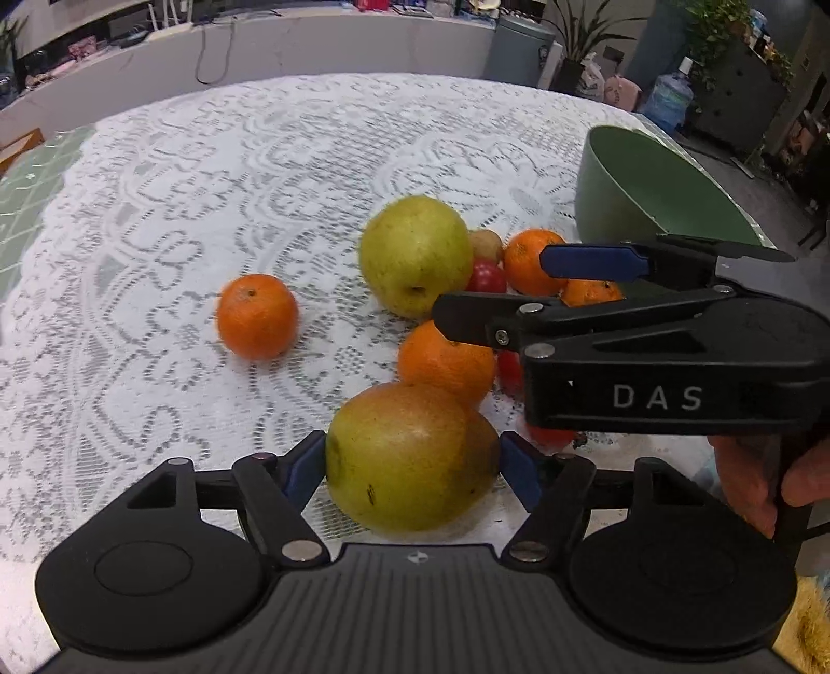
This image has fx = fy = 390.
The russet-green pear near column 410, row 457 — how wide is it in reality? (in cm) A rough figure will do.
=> 6 cm.
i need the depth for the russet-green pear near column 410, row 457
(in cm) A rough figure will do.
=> 11 cm.
